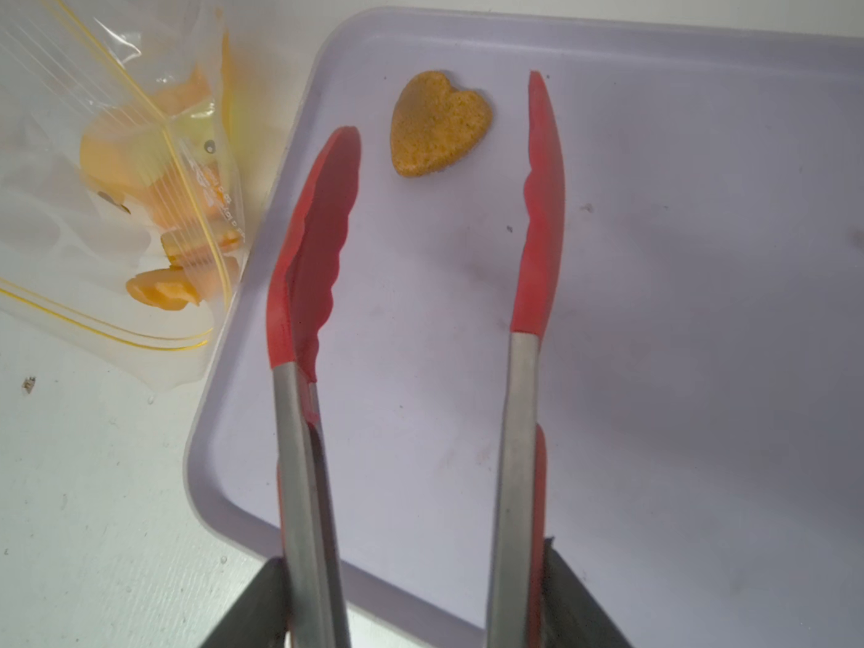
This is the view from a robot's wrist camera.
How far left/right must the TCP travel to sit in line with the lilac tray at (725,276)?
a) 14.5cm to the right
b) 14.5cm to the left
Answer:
a
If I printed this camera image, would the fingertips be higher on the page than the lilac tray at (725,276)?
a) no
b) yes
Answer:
a
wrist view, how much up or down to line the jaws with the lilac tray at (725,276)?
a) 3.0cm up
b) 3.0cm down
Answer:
a
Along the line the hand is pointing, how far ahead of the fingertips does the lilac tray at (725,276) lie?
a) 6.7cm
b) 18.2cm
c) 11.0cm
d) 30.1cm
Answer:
c
